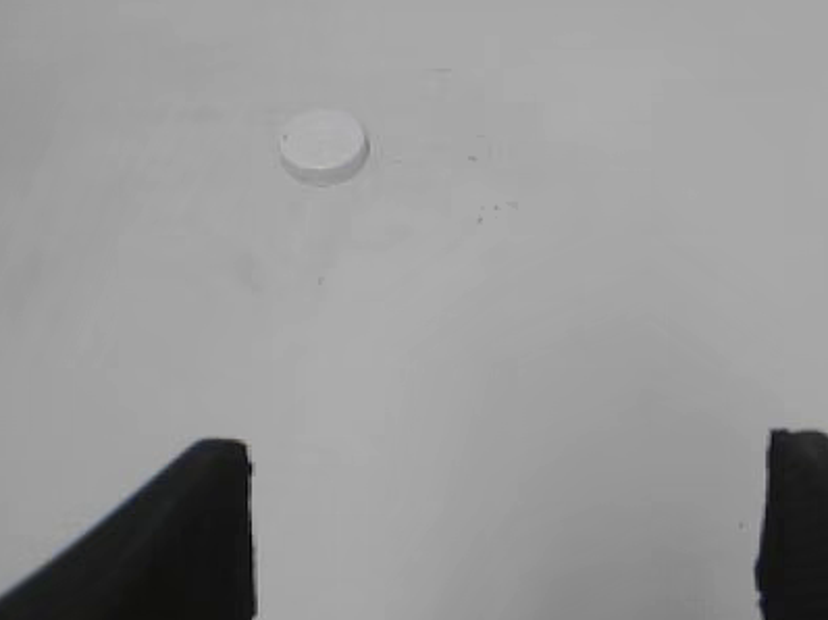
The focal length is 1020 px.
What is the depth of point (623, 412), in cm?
39.7
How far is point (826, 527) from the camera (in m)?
0.10
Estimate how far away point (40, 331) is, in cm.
40.9
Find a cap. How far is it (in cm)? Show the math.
Location: (325, 146)
Edges: (277, 148), (369, 148)
Span in the image = 369 - 277 = 92 px
True span ≈ 4.2 cm
Depth = focal length × true span / span in the image = 1020 × 4.2 / 92 = 46.6 cm
